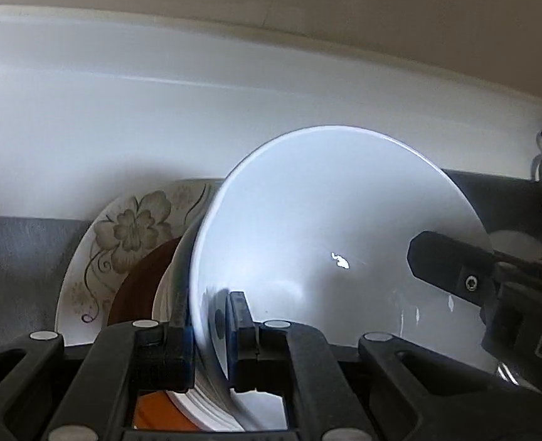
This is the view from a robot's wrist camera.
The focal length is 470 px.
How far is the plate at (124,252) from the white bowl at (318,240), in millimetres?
133
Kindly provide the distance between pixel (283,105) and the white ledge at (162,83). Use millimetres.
113
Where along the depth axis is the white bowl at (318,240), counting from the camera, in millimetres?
183
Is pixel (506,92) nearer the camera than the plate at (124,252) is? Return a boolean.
false
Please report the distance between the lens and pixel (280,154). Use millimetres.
150
